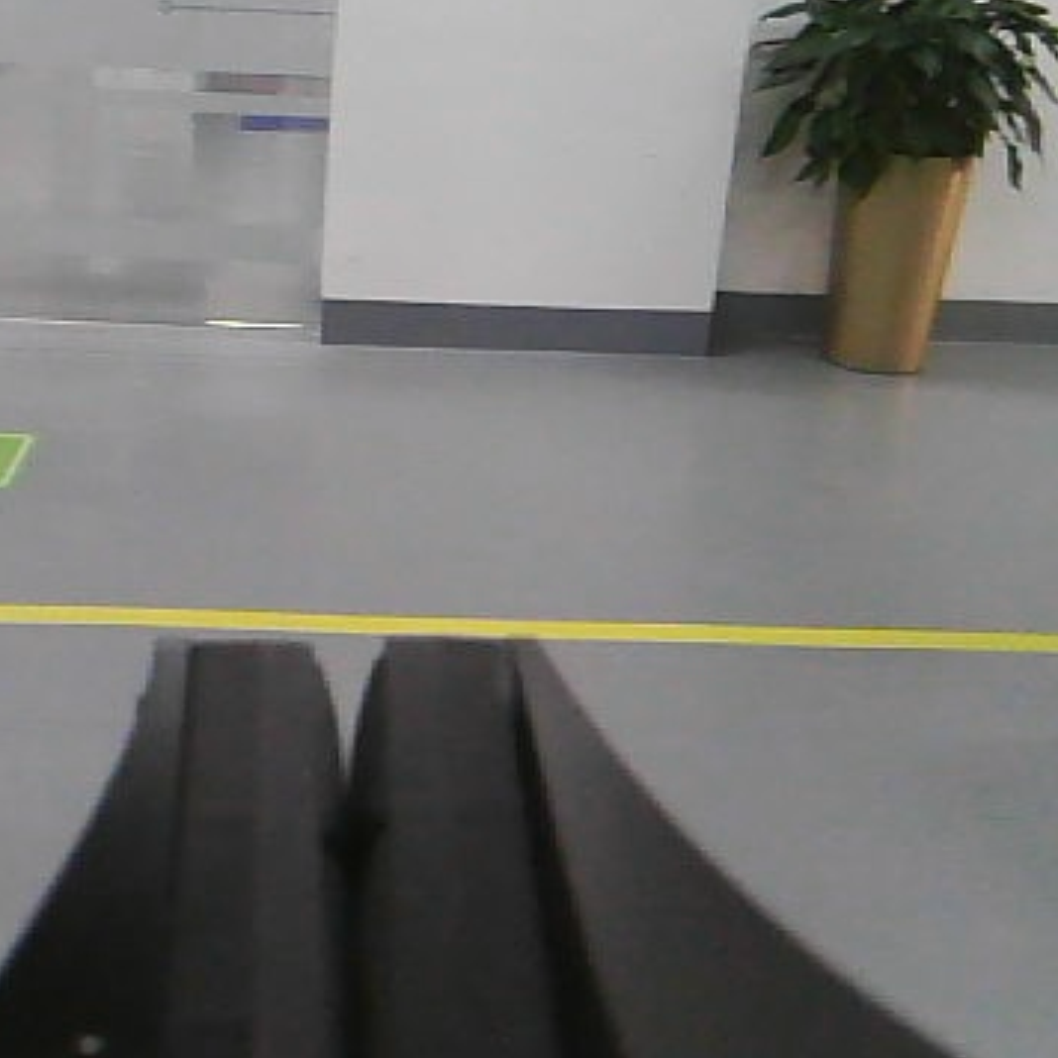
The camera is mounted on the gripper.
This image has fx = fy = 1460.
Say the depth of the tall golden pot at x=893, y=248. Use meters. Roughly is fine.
3.4

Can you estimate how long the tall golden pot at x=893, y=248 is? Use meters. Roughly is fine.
0.5

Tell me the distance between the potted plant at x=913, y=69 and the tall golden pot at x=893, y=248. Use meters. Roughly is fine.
0.4

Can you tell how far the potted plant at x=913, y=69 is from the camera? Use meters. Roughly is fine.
3.2

